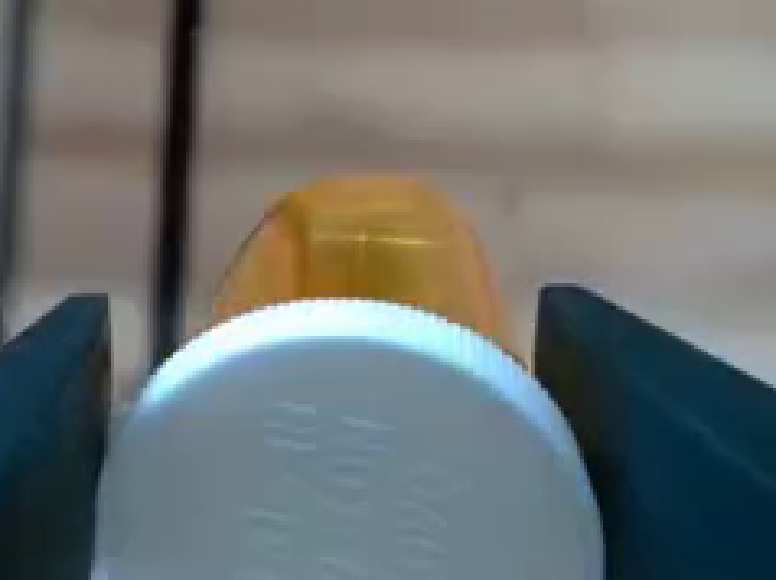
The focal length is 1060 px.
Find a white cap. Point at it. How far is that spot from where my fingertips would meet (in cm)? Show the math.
Where the fingertips would meet: pixel (338, 337), depth ≈ 10.9 cm
White cap: pixel (353, 526), depth ≈ 8.5 cm
Forward = object depth - fingertip depth = 8.5 - 10.9 = -2.4 cm
Right of the fingertips ≈ -0.1 cm
Down from the fingertips ≈ 1.1 cm
Total distance = √(forward² + right² + down²) = √((-2.4)² + (-0.1)² + 1.1²) = 2.6 cm
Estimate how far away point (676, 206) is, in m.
0.32
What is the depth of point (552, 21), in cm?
33.2
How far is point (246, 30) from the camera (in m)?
0.35
